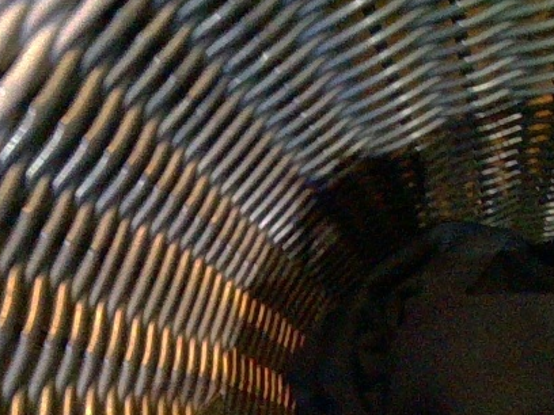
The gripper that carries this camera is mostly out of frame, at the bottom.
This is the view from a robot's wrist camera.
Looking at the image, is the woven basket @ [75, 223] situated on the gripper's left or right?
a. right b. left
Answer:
b.
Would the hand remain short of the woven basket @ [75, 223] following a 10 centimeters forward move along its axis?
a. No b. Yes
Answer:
a.
